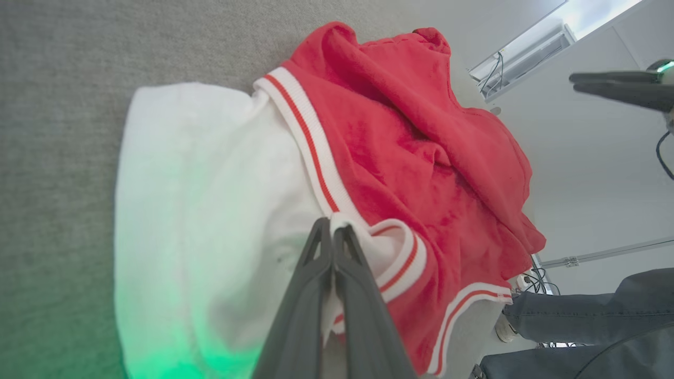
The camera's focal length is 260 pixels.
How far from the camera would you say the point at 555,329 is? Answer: 78.0 cm, roughly.
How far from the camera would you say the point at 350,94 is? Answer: 15.7 cm, roughly.
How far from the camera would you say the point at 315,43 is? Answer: 15.4 cm, roughly.
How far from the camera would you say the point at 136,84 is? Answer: 9.6 cm, roughly.
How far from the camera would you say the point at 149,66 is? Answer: 10.1 cm, roughly.
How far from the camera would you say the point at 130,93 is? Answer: 9.3 cm, roughly.
